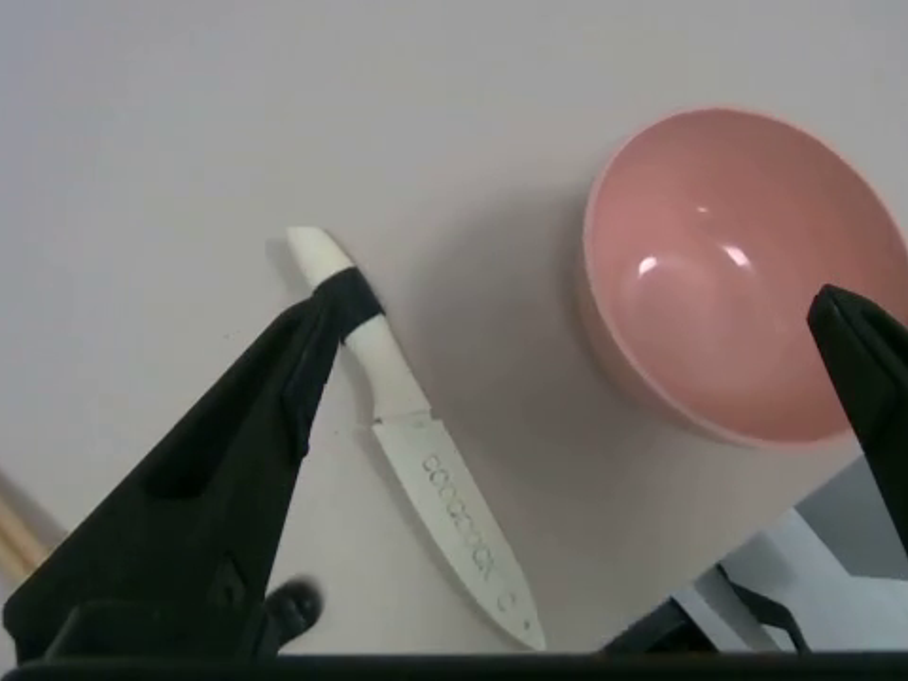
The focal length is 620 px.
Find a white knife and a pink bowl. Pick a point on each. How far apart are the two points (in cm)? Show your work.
White knife: at (413, 436), depth ≈ 26.8 cm
Pink bowl: at (736, 218), depth ≈ 31.3 cm
Gap in the image plane ≈ 18.6 cm
Depth gap = 31.3 − 26.8 = 4.5 cm
Straight-line distance = √(gap in the image plane² + depth gap²) = √(18.6² + 4.5²) = 19.1 cm
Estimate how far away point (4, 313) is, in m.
0.257
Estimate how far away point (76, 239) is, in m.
0.273
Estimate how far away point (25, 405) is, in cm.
24.8
